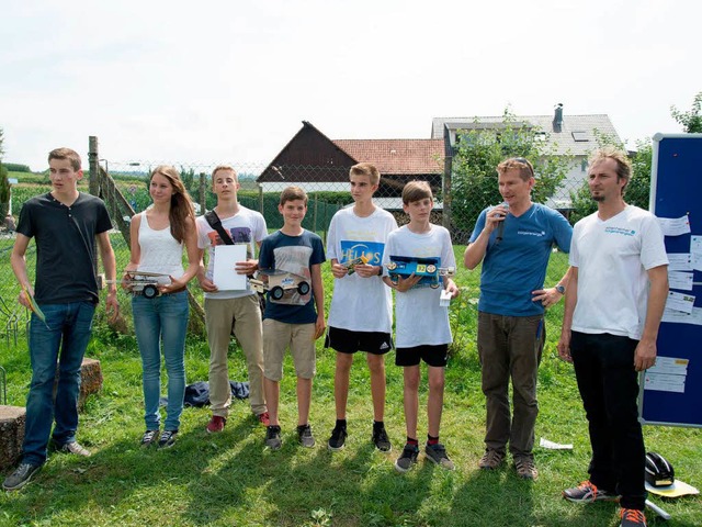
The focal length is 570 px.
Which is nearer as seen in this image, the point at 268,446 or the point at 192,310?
the point at 268,446

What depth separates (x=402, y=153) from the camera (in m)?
39.7

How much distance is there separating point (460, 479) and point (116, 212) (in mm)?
4664

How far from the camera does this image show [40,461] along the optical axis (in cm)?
365

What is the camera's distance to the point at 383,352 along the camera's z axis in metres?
4.02

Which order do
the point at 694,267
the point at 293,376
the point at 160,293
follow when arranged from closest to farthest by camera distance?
1. the point at 694,267
2. the point at 160,293
3. the point at 293,376

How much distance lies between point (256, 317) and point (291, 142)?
134 feet

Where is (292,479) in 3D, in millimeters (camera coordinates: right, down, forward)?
(-375, 1377, 3641)

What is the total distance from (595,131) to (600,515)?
17340 mm

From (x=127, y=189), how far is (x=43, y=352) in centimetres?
533

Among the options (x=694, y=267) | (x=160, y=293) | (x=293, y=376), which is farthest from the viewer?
(x=293, y=376)

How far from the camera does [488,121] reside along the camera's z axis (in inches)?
1772

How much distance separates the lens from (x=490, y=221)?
11.7 ft

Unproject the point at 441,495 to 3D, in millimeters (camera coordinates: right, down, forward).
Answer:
(545, 1398, 3432)

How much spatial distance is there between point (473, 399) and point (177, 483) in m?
2.64

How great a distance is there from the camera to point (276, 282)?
3996 mm

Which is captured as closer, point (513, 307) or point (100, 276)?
point (513, 307)

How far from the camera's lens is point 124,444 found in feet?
13.5

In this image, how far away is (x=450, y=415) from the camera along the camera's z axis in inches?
187

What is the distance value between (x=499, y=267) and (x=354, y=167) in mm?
1202

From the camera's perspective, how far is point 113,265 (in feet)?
13.3

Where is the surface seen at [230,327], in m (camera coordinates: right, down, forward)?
(-0.93, 0.50, 4.43)

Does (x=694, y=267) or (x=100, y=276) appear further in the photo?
(x=100, y=276)
